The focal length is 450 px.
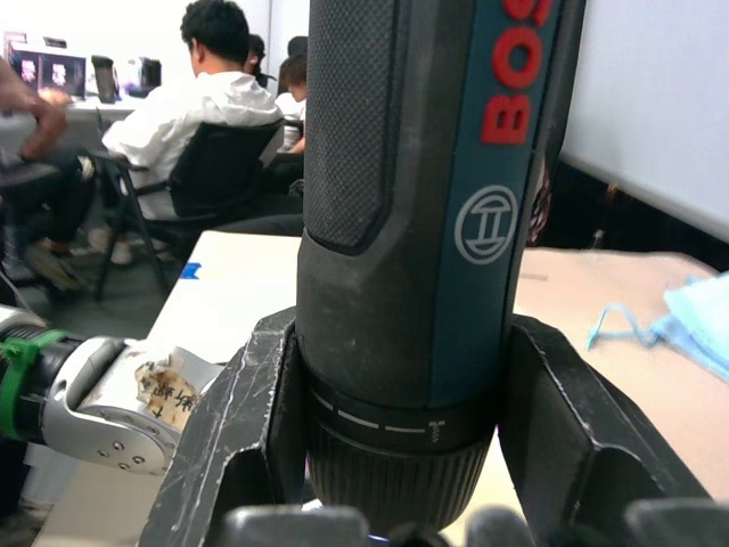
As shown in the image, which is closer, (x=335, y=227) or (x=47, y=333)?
(x=335, y=227)

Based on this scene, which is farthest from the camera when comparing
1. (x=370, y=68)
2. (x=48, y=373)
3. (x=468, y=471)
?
(x=48, y=373)

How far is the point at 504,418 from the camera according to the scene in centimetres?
8.1

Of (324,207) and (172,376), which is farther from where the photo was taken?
(172,376)

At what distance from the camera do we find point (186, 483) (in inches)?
2.15

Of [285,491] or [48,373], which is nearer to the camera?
[285,491]

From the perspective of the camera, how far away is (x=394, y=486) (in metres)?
0.075

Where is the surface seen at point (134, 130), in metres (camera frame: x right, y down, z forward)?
(-0.693, -0.425, 1.313)

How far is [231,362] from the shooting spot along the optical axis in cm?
7.1

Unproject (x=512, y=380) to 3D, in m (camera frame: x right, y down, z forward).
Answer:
(0.025, 0.018, 0.078)

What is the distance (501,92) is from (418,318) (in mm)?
32

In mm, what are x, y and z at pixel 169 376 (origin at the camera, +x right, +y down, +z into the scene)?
(-97, 50, 216)

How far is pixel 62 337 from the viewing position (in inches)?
9.05

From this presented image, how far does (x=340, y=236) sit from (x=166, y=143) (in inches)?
57.35

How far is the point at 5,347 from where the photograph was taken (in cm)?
21.3

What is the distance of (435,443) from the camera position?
0.236 feet

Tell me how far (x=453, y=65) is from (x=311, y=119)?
2.1 cm

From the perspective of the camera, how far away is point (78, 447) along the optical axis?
0.206m

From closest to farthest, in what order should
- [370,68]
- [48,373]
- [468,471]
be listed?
[370,68], [468,471], [48,373]

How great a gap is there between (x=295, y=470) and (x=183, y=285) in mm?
486

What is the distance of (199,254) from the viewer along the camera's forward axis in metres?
0.589

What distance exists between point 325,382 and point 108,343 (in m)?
0.203
